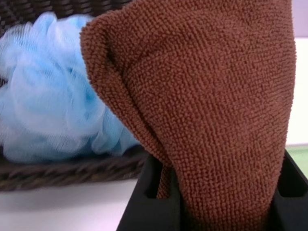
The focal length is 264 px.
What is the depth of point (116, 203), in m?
0.285
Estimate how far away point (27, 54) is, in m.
0.180
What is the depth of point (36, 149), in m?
0.194
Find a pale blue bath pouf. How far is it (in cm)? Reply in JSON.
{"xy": [45, 109], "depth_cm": 17.0}
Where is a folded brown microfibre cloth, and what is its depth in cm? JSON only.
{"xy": [200, 113], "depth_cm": 7.0}
